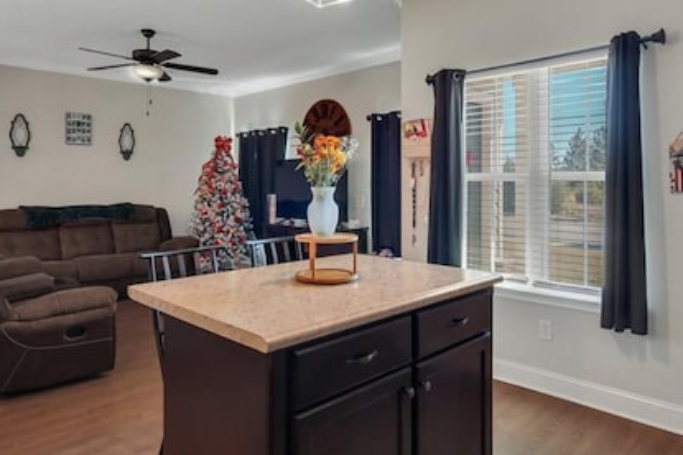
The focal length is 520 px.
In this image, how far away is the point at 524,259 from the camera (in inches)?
135

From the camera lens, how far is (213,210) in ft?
20.7

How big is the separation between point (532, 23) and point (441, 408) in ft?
7.95

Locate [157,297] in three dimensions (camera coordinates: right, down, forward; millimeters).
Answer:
(-627, 234, 1791)

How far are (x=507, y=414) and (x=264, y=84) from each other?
571 cm

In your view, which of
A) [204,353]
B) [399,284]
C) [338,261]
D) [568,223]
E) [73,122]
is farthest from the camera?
[73,122]

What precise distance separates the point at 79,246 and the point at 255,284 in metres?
4.99

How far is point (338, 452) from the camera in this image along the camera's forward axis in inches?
63.4

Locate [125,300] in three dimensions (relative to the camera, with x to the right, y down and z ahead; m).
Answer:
(-2.48, 0.83, 6.07)

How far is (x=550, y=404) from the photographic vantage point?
3.13m

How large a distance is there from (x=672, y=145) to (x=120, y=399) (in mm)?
3509

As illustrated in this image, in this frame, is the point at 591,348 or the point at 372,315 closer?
the point at 372,315

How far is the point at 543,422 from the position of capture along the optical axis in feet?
9.56

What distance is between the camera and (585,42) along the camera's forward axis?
9.66 feet

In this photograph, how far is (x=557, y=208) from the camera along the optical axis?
323 cm

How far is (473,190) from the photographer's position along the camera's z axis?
363cm

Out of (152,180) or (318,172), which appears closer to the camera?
(318,172)

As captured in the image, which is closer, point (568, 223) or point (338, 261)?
point (338, 261)

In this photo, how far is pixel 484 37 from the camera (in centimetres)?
340

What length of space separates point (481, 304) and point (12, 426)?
265 cm

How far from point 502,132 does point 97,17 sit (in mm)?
3555

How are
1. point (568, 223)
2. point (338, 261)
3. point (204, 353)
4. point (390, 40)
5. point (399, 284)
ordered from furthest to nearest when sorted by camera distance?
point (390, 40), point (568, 223), point (338, 261), point (399, 284), point (204, 353)

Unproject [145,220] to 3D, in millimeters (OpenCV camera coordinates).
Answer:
(-2580, -111, 6862)
